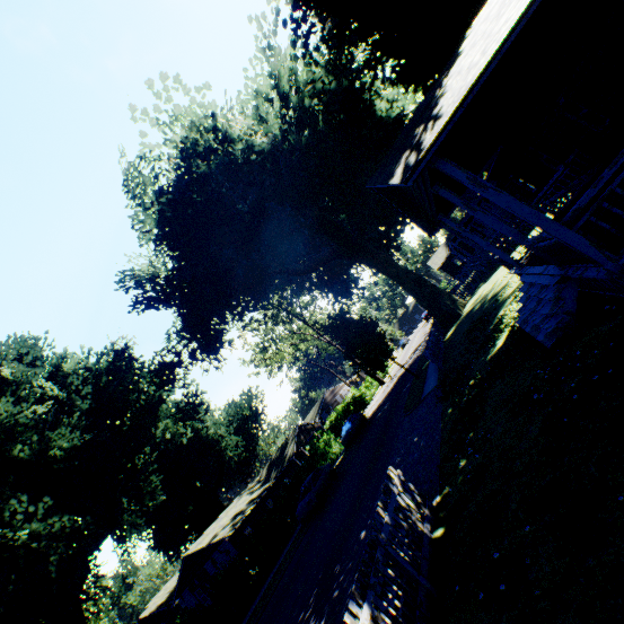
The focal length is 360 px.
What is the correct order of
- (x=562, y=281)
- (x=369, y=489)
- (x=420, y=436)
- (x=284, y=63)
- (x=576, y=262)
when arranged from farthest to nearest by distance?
(x=284, y=63), (x=369, y=489), (x=420, y=436), (x=562, y=281), (x=576, y=262)

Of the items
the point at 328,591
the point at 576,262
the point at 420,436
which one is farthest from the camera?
the point at 420,436

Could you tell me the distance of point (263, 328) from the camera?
60.2 meters

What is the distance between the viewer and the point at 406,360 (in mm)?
46958

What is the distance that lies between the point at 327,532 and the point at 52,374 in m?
24.2

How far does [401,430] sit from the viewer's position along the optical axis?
59.1 ft

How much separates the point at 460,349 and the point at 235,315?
72.4ft

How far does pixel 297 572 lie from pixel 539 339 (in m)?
14.3

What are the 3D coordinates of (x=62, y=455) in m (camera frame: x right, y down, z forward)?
(-16.58, 9.48, 23.77)

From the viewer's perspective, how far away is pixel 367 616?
5028mm

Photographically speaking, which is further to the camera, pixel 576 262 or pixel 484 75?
pixel 576 262

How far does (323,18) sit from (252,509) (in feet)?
145

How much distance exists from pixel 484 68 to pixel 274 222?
19.0m

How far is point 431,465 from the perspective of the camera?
10.6 metres

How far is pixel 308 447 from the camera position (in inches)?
2377

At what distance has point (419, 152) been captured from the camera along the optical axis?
20.9ft

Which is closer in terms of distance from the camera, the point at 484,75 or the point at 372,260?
the point at 484,75

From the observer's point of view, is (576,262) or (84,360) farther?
(84,360)

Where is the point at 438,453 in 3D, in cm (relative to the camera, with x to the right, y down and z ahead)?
(365, 408, 1087)

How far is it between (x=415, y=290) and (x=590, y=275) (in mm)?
25634

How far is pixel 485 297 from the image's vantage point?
80.6ft

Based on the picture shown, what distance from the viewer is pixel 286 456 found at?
4588cm

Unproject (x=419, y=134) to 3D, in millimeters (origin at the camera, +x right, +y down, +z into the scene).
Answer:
(2270, -3779, 7614)
